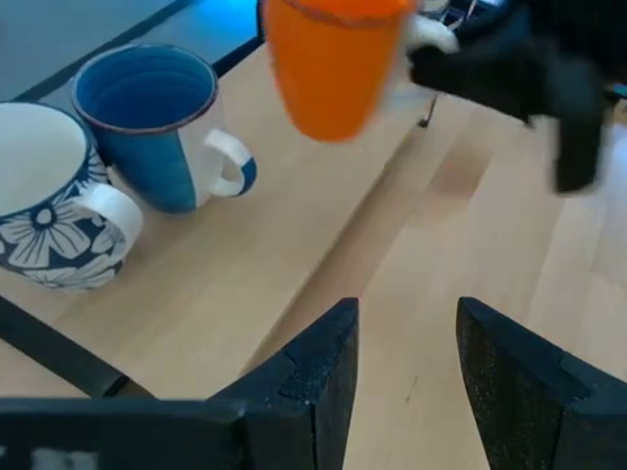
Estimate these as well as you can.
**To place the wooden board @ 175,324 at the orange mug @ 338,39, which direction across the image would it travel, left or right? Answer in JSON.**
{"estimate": "right"}

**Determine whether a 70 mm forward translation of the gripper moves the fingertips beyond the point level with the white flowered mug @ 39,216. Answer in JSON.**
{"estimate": false}

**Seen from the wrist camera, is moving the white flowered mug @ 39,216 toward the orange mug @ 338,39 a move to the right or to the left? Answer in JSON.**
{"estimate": "right"}

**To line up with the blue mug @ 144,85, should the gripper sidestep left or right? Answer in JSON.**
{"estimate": "left"}

